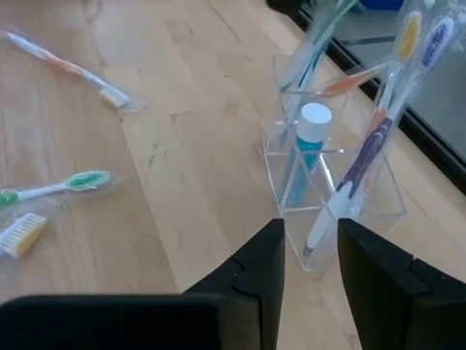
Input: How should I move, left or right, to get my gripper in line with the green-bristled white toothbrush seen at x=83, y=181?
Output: Left.
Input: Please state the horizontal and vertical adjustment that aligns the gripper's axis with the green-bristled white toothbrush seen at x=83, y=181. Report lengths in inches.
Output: 6.7 in left and 1.4 in down.
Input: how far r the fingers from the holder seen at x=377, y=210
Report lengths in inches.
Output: Around 8.2 in.
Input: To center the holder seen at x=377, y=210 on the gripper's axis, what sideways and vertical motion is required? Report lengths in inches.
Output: 3.2 in right and 3.2 in down.
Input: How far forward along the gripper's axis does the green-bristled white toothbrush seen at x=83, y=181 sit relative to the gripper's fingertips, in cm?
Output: Around 13.7 cm.
